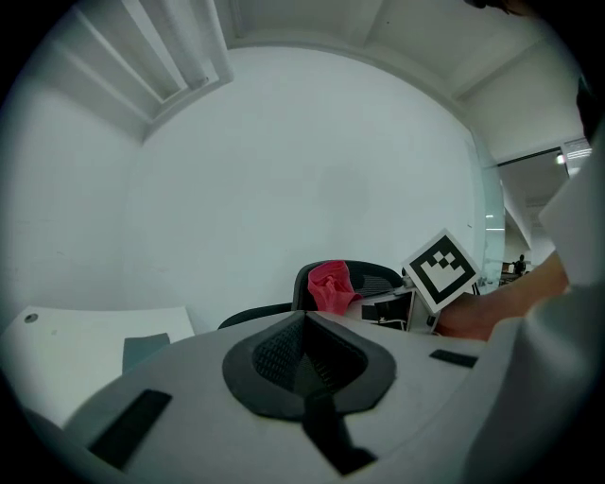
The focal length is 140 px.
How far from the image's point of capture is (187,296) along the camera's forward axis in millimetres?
540

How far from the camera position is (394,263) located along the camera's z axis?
2.137 feet

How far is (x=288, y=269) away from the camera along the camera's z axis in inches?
23.51

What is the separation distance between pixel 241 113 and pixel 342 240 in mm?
828

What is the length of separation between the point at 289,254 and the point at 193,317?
0.567 meters

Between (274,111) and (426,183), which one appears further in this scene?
(426,183)

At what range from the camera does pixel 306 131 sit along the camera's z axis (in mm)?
596

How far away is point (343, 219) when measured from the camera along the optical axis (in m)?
0.619

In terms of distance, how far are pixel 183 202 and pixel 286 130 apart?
596 millimetres

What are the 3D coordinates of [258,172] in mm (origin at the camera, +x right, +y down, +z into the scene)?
(-196, -303, 578)

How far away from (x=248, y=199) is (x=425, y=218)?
0.950m

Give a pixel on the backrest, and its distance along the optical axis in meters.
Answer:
(371,278), 0.318 meters

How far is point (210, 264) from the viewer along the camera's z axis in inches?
21.96

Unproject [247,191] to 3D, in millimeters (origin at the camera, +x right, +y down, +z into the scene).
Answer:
(-241, -215, 574)

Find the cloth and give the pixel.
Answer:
(331, 286)

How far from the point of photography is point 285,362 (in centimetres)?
7.6

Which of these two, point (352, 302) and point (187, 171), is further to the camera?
point (187, 171)

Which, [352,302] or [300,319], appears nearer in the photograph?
[300,319]

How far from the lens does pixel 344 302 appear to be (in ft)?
0.646
